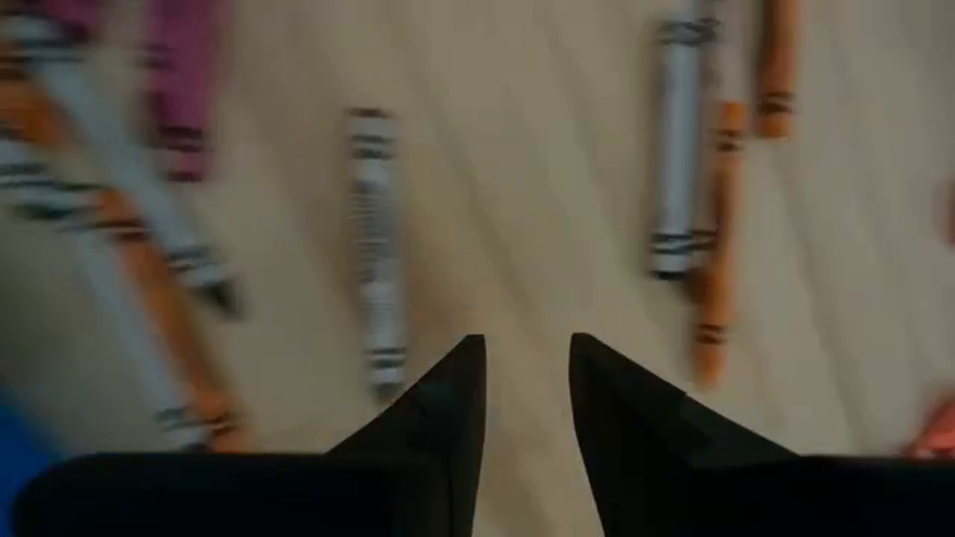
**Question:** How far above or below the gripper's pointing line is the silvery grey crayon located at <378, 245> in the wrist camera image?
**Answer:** Go 12 millimetres up.

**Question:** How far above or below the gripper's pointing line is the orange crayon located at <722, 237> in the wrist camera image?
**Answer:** Go 12 millimetres up.

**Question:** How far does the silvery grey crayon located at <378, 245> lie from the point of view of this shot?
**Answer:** I'd estimate 143 millimetres.

